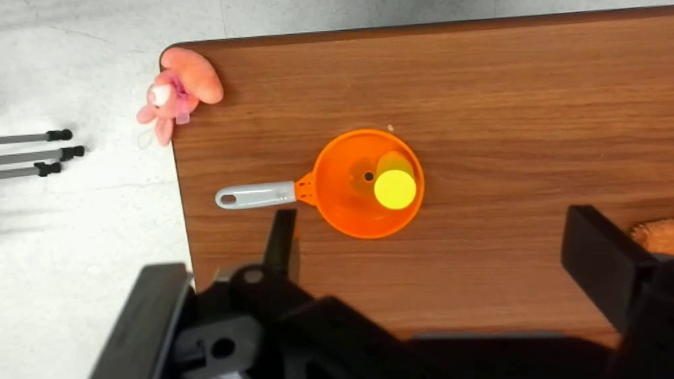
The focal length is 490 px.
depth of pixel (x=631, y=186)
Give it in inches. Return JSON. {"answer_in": 15.7}
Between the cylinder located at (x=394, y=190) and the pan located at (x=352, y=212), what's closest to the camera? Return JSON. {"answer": "cylinder"}
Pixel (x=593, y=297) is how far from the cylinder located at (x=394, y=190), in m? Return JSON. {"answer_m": 0.218}
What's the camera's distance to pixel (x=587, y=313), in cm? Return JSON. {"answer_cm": 44.4}
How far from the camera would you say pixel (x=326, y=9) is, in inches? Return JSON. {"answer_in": 42.8}
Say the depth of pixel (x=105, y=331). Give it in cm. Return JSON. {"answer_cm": 145.3}
